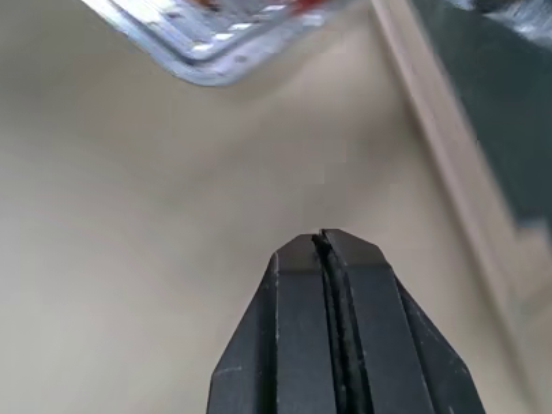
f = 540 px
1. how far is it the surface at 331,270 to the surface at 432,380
2.1 centimetres
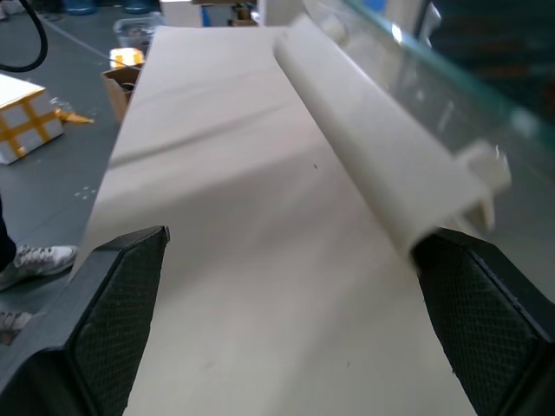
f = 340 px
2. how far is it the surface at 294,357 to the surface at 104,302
11.5 centimetres
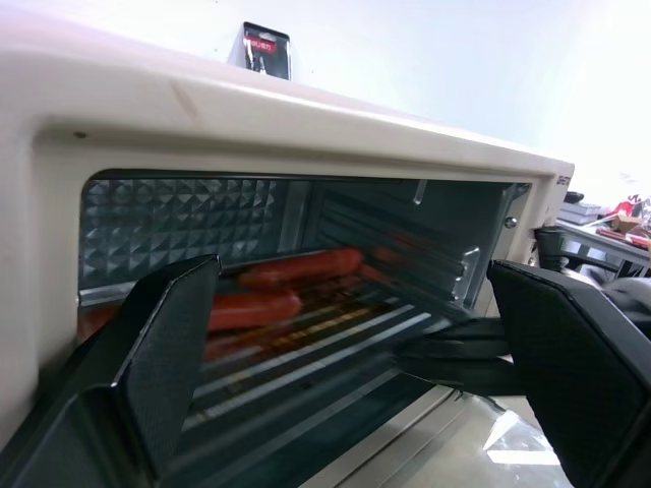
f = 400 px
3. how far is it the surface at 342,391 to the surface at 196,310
19.7 centimetres
